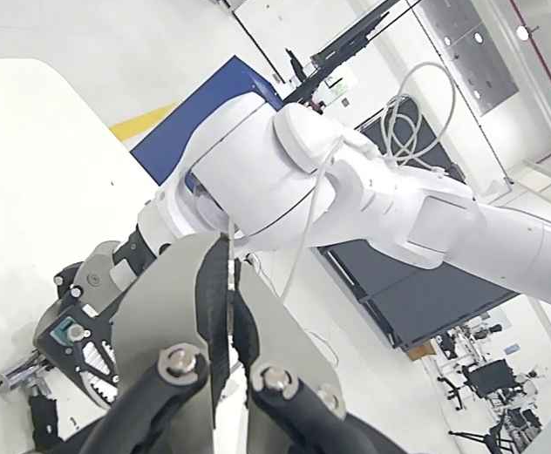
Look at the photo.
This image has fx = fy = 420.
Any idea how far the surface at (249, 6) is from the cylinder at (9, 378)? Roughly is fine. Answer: 24 ft
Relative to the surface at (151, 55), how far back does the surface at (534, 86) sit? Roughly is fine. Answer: 10 ft
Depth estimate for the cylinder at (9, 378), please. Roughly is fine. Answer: 1 ft
